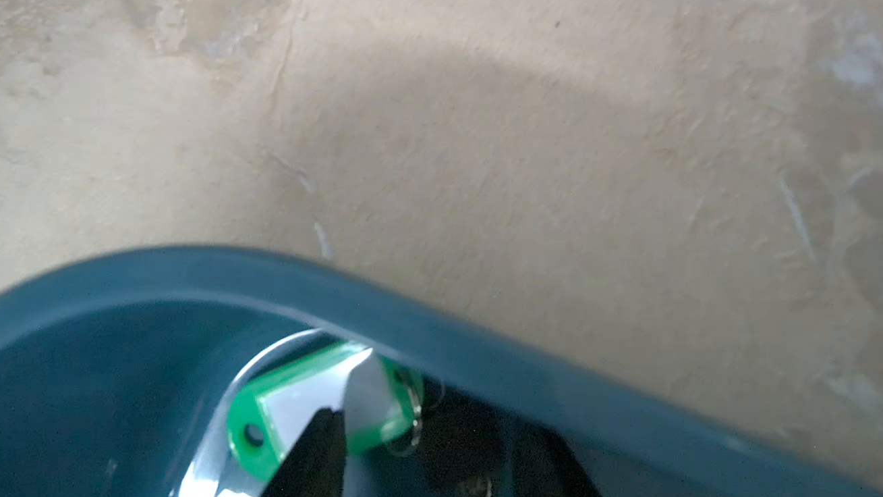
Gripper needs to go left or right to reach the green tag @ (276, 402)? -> left
